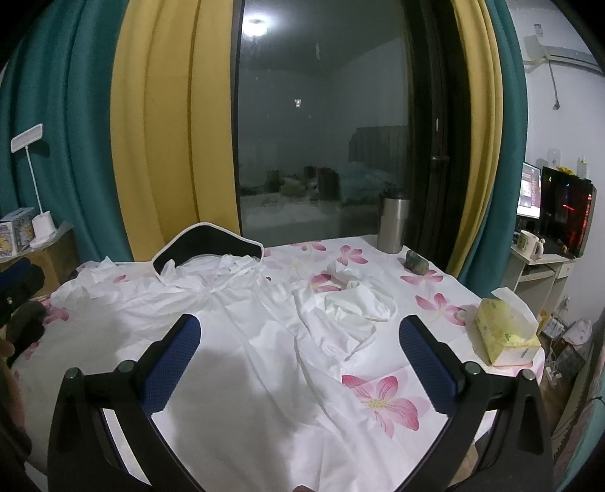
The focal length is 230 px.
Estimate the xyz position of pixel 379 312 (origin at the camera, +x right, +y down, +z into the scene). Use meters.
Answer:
(0.128, 0.101, 0.358)

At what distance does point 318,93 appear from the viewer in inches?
28.34

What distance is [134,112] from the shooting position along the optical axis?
33.6 centimetres

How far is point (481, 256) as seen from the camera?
71.7cm

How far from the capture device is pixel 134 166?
0.402 meters

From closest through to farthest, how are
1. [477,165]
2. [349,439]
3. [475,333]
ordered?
[349,439] < [475,333] < [477,165]

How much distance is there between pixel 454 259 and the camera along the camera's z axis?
2.646 feet

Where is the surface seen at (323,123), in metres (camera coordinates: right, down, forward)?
(0.086, -0.483, 0.787)

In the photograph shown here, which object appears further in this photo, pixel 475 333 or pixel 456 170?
pixel 456 170

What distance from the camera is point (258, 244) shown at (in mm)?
518

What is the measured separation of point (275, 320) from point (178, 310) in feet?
0.600

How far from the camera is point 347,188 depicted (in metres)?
0.954

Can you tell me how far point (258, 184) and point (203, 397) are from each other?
0.691 m

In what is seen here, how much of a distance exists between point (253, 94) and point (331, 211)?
1.815 feet

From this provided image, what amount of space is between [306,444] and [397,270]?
417 millimetres

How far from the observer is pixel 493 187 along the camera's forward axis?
24.71 inches

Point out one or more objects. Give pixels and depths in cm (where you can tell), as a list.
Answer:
- steel tumbler (393, 223): 54.8 cm
- yellow tissue box (507, 333)
- stone (416, 263): 47.8 cm

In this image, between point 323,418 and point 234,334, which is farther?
point 234,334
